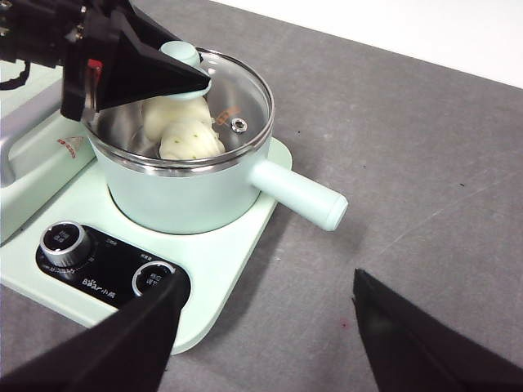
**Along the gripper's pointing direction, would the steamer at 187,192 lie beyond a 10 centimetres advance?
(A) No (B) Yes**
B

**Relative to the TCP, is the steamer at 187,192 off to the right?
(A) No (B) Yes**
A

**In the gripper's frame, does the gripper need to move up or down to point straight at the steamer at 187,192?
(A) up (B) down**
B

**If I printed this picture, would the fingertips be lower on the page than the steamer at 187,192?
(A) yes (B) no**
A

